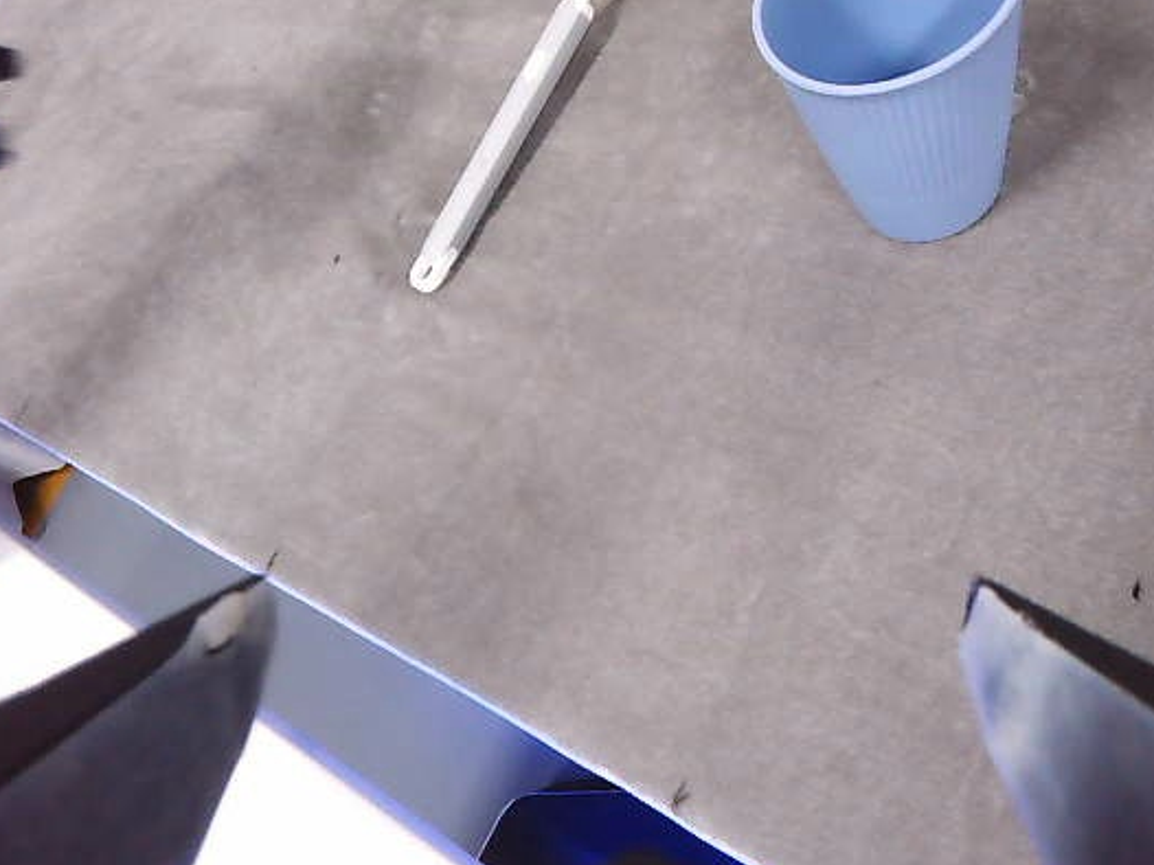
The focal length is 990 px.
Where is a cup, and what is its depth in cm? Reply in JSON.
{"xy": [887, 5], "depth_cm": 35.1}
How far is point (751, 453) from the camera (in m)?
0.378
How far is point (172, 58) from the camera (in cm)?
64.2
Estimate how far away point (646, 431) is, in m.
0.399
